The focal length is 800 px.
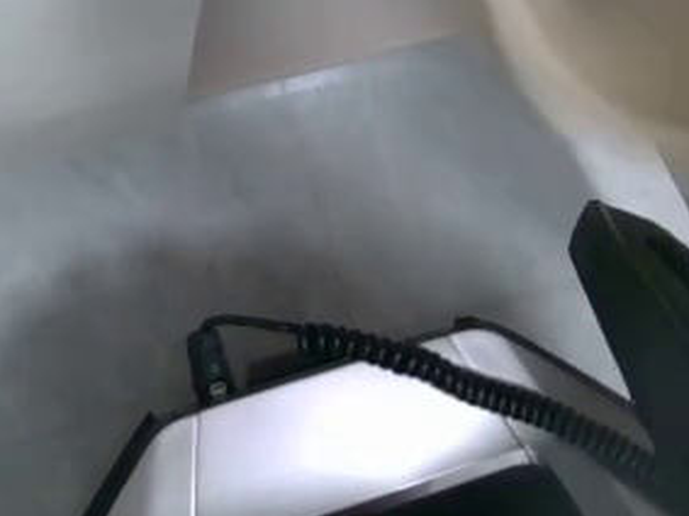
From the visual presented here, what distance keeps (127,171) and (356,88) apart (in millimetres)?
244

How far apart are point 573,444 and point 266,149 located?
0.389 metres

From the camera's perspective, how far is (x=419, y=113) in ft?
2.697

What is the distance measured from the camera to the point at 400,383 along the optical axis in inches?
20.18

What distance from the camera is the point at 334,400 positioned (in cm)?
50.1

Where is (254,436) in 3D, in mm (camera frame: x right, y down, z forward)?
(-57, 111, 489)

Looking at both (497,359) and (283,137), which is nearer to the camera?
(497,359)

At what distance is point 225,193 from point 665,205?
0.458 m

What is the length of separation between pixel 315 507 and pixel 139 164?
1.238ft

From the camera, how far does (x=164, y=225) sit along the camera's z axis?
2.398 feet

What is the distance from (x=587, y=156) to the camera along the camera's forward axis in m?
0.868

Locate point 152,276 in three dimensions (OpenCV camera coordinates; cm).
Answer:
(-18.0, 1.7, 72.3)

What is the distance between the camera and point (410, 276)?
31.24 inches

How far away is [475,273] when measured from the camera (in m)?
0.813

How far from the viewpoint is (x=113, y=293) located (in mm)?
711

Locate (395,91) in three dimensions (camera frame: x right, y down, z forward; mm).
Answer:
(48, -167, 818)

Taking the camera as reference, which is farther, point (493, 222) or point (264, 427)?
point (493, 222)

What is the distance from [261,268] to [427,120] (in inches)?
9.01

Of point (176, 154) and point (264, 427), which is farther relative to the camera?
point (176, 154)

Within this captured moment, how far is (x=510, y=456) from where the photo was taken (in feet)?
1.768

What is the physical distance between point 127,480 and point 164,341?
0.827ft
